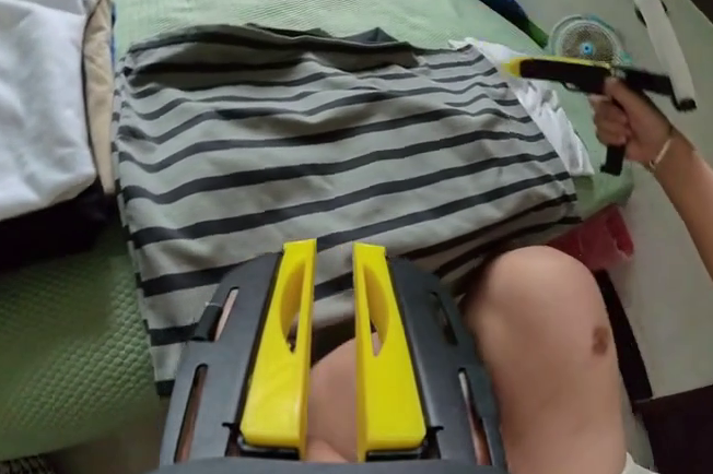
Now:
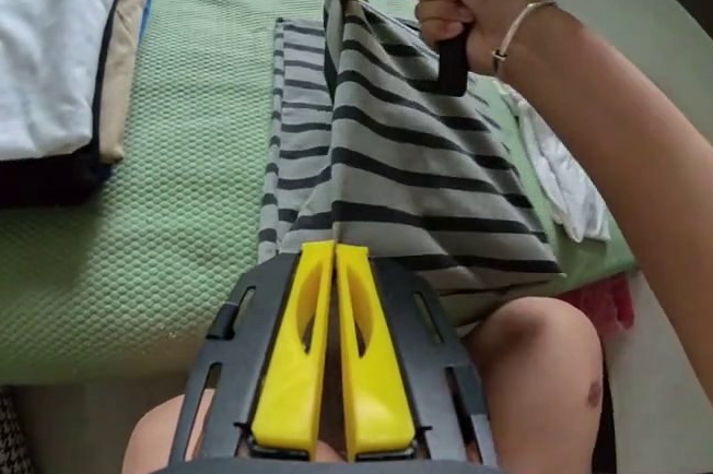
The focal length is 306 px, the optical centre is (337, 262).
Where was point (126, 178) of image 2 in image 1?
[133, 212]
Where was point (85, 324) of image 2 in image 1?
[126, 365]
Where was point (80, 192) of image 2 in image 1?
[90, 235]
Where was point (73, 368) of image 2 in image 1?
[122, 413]
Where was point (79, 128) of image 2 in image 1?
[82, 167]
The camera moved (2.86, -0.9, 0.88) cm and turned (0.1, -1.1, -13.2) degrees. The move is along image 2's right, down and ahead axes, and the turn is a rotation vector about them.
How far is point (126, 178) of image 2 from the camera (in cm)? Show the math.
Match in image 1: (133, 212)
Lens distortion: too large to triangulate
Depth ≈ 24.9 cm
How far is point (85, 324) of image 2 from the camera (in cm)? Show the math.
Match in image 1: (126, 365)
Lens distortion: too large to triangulate
Depth ≈ 21.2 cm
